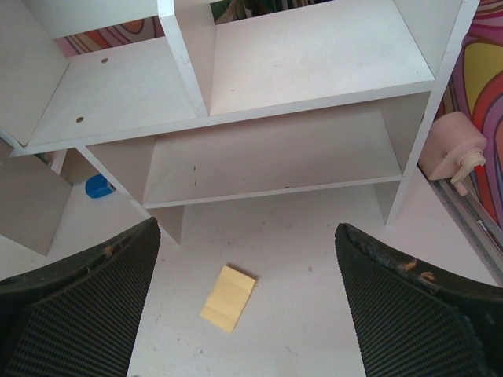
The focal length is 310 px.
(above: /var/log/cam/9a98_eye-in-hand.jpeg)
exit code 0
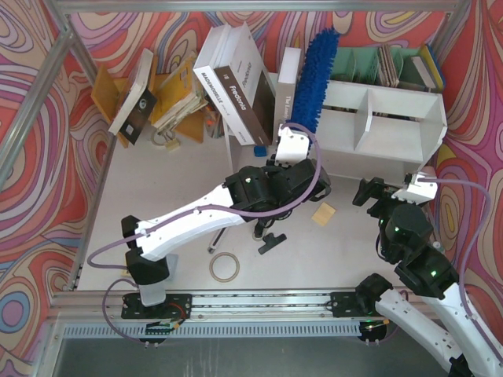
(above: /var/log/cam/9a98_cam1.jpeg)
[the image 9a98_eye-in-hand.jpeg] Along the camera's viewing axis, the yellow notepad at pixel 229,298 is 424 millimetres out.
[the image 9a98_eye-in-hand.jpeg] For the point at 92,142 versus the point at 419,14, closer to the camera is the point at 419,14.
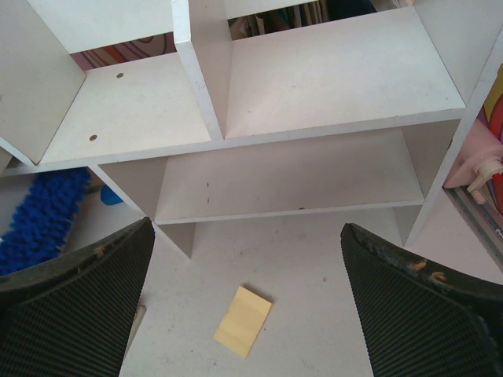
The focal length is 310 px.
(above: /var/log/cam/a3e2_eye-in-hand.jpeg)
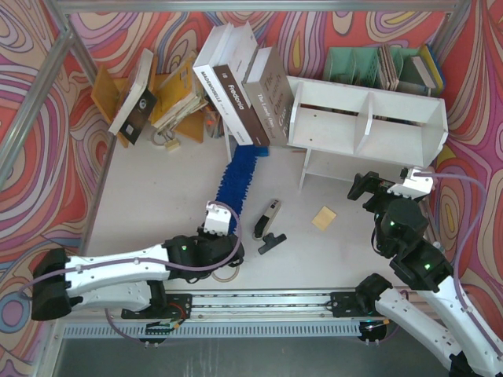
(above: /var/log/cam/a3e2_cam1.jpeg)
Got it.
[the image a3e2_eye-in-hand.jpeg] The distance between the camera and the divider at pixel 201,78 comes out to 213 millimetres.
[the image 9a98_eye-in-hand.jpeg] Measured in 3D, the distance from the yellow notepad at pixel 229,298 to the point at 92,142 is 262 millimetres.
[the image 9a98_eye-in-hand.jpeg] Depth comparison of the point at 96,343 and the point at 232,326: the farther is the point at 232,326.
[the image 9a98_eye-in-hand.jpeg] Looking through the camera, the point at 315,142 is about 390 millimetres away.
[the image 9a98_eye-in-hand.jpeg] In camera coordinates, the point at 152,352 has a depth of 411 millimetres.
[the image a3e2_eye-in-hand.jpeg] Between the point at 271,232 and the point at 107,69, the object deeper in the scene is the point at 271,232.
